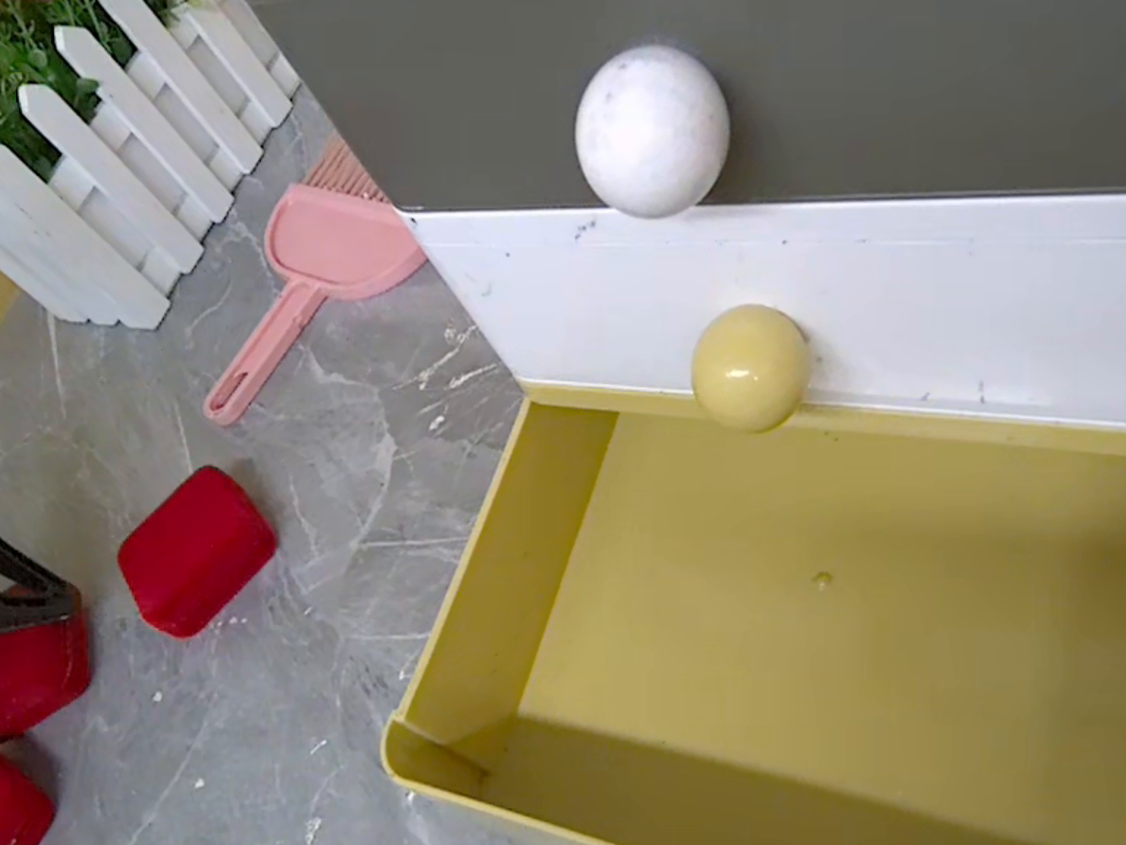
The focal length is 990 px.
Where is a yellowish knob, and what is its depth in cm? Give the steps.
Location: (752, 360)
Edges: (692, 368), (810, 368)
Apparent size = 810 - 692 = 118 px
Real size: about 2.7 cm
Depth = focal length * real size / apparent size = 990 * 2.7 / 118 = 22.7 cm
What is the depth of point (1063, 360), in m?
0.216
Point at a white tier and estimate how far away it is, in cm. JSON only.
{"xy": [1054, 305], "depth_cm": 20.3}
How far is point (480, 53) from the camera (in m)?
0.202
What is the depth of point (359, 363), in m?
0.463
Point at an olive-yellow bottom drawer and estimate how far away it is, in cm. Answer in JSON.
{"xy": [801, 666], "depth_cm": 30.8}
